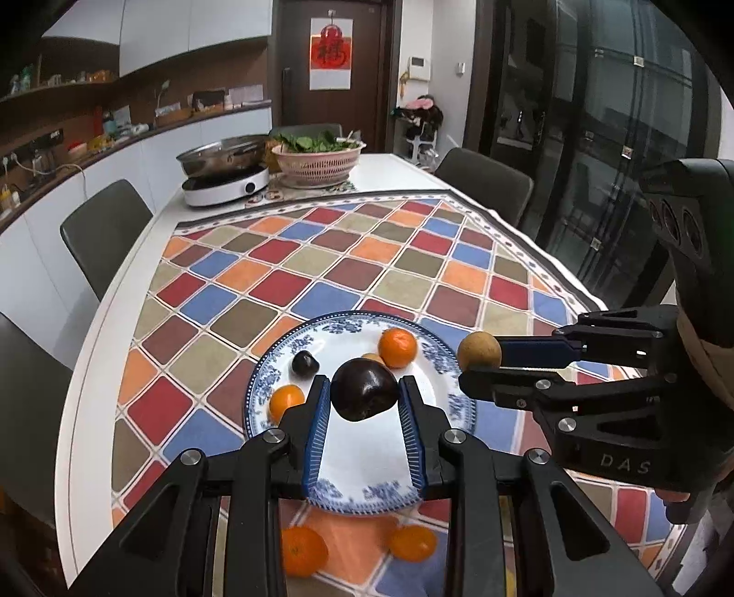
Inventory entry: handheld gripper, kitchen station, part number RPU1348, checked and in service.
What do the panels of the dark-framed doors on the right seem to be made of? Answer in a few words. Glass
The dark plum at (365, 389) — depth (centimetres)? Around 11.2 cm
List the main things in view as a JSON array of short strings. ["gripper", "plate", "dark round fruit", "orange fruits", "tablecloth", "table", "metal pan", "basket of leafy greens", "chairs", "door", "red wall hanging", "cabinets"]
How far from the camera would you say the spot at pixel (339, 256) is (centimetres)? Around 43.7 cm
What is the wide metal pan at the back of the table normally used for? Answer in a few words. Cooking food
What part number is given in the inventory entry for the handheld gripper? The part number given for the handheld gripper is RPU1348.
